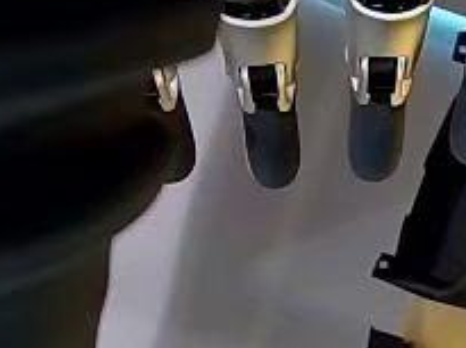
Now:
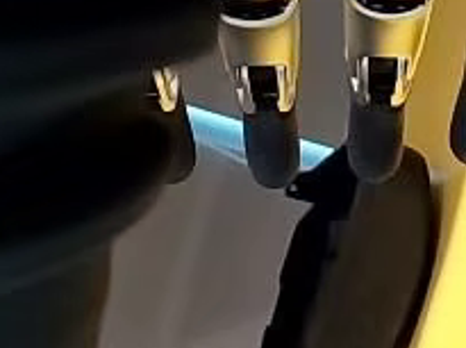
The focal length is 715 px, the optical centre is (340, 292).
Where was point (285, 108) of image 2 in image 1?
on the gripper
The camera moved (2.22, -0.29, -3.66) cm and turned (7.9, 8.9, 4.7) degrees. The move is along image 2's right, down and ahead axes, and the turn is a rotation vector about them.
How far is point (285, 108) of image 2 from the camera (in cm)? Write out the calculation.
Match in image 1: it moves with the camera, so can't triangulate
Depth ≈ 16.8 cm
